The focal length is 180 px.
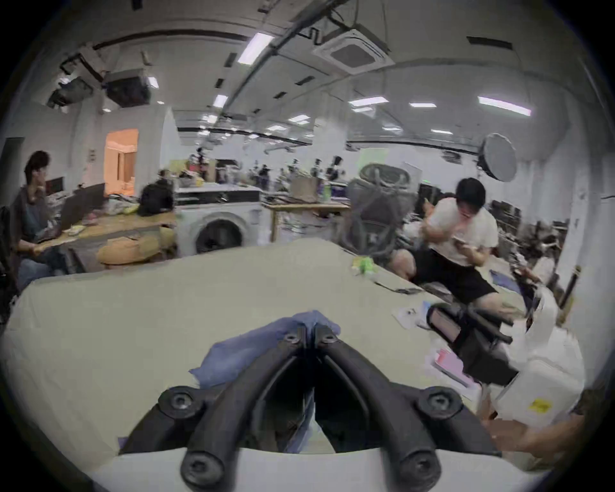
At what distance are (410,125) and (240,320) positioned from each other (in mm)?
8840

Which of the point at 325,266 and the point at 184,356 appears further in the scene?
the point at 325,266

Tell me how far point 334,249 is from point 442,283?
0.805 meters

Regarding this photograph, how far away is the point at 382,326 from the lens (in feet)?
1.654

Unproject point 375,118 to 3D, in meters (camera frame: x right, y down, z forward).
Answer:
(2.862, -5.407, 6.116)

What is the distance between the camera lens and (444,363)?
1.163 feet

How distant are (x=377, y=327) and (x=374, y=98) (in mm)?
5470

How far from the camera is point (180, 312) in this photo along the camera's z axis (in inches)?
17.01

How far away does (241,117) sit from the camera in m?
6.270

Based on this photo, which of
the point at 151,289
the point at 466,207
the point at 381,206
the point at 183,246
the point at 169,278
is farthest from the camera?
the point at 381,206

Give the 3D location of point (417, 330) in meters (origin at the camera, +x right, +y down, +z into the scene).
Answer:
(0.361, 0.275, 0.491)

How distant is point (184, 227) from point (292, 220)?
2860 mm

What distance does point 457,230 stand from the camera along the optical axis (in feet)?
2.924

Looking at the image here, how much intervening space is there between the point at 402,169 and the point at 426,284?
795 mm

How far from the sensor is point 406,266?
0.981m

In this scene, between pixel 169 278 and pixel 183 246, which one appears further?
pixel 183 246

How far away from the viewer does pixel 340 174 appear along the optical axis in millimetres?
4034

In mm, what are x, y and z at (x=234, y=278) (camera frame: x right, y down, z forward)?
(-280, 123, 653)

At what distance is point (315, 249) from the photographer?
1039mm

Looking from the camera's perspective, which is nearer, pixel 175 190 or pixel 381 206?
pixel 175 190

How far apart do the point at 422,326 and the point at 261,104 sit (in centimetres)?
927.8

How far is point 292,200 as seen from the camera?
1.430m

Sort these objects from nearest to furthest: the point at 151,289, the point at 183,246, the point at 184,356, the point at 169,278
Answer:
the point at 184,356
the point at 151,289
the point at 169,278
the point at 183,246
